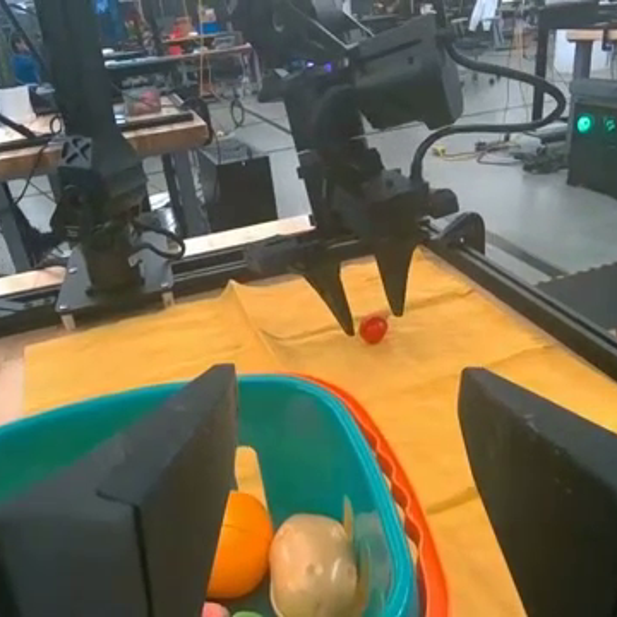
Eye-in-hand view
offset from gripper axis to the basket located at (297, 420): 1.3 centimeters to the left, then 10.5 centimeters down
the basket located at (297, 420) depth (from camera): 29.4 centimeters
